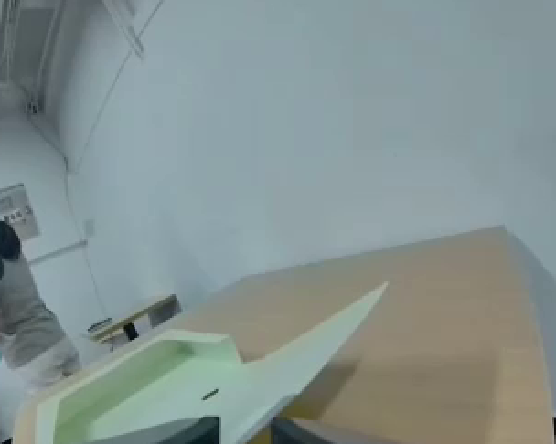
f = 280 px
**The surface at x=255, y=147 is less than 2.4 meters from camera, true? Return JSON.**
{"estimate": true}

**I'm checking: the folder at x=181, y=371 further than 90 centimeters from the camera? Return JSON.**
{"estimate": false}

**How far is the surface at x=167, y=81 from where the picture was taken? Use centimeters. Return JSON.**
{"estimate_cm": 127.7}

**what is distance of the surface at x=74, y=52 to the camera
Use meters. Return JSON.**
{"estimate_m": 1.772}

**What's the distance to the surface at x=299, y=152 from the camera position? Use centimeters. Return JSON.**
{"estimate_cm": 100.0}

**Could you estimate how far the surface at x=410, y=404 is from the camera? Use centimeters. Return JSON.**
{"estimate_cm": 24.0}

